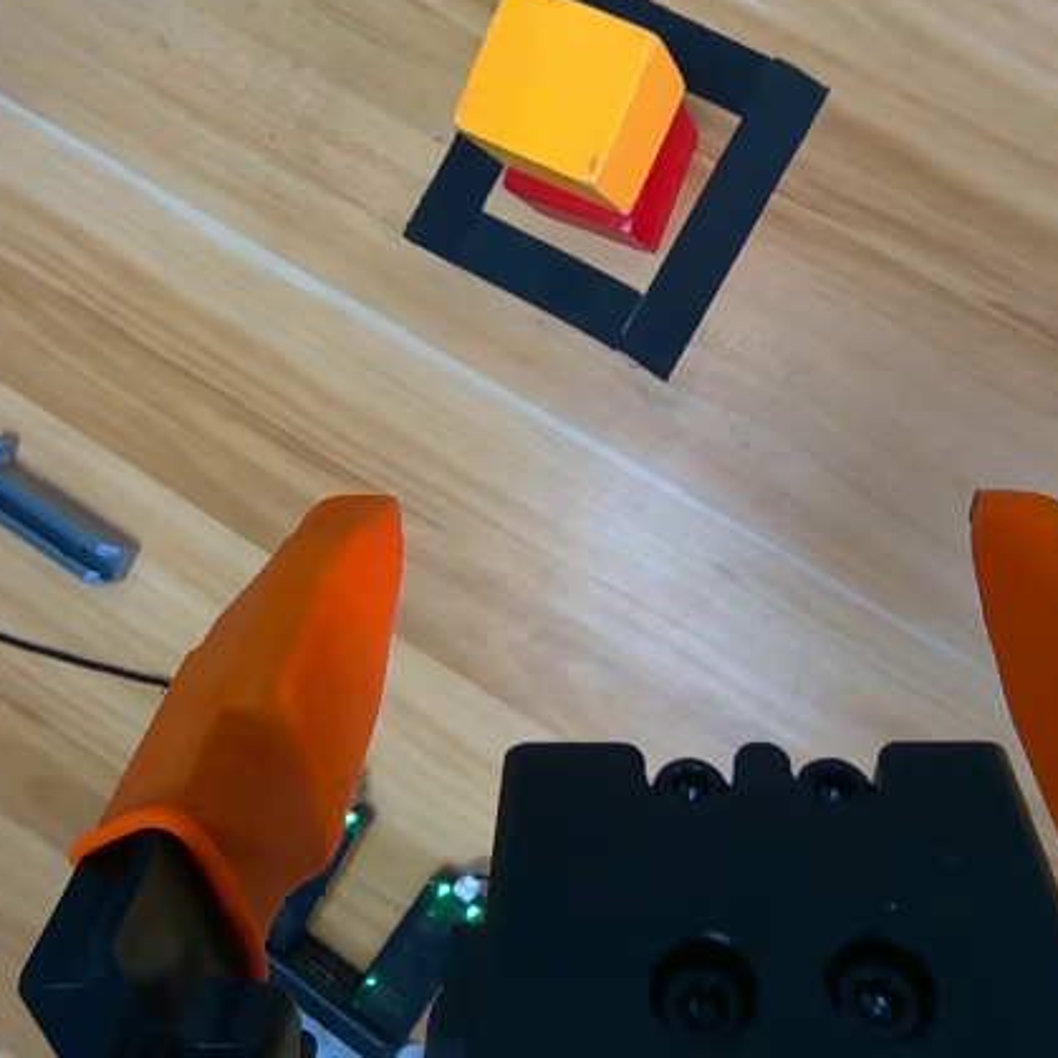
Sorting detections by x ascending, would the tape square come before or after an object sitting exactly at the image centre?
After.
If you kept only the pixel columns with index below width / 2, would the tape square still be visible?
No.
